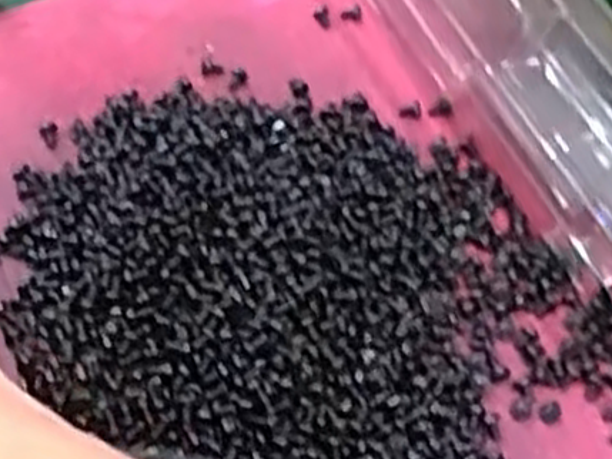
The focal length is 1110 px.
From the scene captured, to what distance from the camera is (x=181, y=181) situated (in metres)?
0.276

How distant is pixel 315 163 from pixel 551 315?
72 millimetres

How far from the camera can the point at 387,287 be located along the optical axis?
27.8 centimetres

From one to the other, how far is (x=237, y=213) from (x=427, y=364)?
5.9 cm

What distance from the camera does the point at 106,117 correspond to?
29.1 centimetres

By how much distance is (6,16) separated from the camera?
31.1 centimetres

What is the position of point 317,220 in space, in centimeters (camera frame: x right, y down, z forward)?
(0.3, -0.2, 27.8)

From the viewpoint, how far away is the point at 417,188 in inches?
11.71

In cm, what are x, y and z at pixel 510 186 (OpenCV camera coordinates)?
(5.6, -1.2, 30.6)

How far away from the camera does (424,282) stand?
0.282 m

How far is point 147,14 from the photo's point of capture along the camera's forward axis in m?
0.320

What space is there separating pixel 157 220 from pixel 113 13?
0.079 metres

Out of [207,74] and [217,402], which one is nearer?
[217,402]

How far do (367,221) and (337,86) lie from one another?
49 millimetres

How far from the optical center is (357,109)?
1.017 ft

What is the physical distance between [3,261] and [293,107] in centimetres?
9.0

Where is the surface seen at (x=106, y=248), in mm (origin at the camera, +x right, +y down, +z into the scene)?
(-49, 5, 268)

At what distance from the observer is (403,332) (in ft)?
0.892

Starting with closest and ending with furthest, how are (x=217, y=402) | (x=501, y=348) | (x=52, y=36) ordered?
(x=217, y=402) → (x=501, y=348) → (x=52, y=36)

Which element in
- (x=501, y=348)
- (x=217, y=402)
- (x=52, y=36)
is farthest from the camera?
(x=52, y=36)

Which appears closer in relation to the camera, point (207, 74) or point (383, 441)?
point (383, 441)

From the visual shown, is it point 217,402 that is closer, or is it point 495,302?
point 217,402

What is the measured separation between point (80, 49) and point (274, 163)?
2.72 inches
